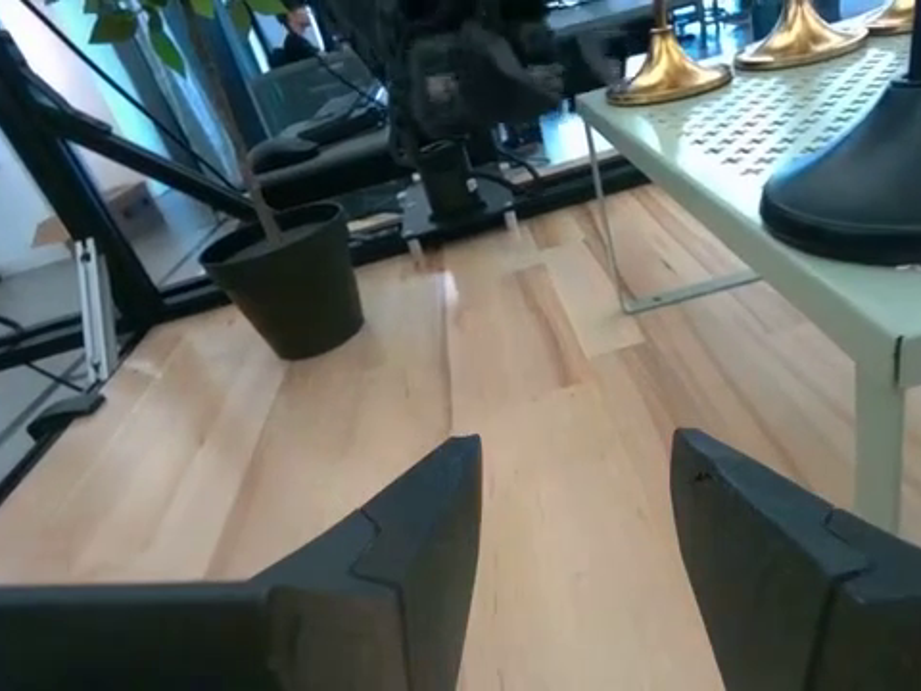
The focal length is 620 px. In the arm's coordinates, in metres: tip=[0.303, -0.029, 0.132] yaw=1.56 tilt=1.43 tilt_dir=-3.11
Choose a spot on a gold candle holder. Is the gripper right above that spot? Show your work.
Gold candle holder: pixel (806, 41)
Going straight down, the gripper lands: below the picture
Error right in the picture ≈ 0.144 m
Error up in the picture ≈ 0.269 m
Picture right, in the arm's axes = (cos(yaw), sin(yaw)) = (cos(1.56), sin(1.56)) = (0.011, 1.000)
Picture up, in the arm's axes = (-sin(yaw), cos(yaw)) = (-1.000, 0.011)
Move = error right × picture right + error up × picture up = 0.144 × (0.011, 1.000) + 0.269 × (-1.000, 0.011) = (-0.267, 0.147) m
Goal = tip + move = (0.303, -0.029) + (-0.267, 0.147) = (0.036, 0.118) m
Distance to move = √((-0.267)² + 0.147²) = 0.305 m
Lined up (within 0.02 m)? 0.305 ≥ 0.02, so no
